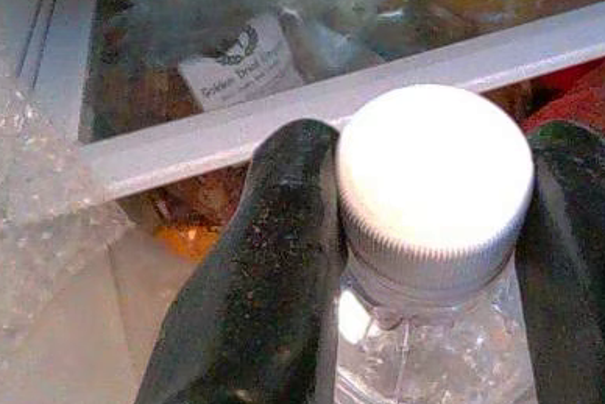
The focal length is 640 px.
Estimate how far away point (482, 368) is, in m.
0.122
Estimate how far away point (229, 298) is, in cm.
6.2
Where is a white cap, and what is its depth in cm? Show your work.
Pixel: (434, 164)
Edge pixels: (435, 86), (435, 300)
Apparent size = 300 - 86 = 214 px
Physical size: about 3.1 cm
Depth = focal length * physical size / apparent size = 640 * 3.1 / 214 = 9.3 cm
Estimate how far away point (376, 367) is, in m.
0.119
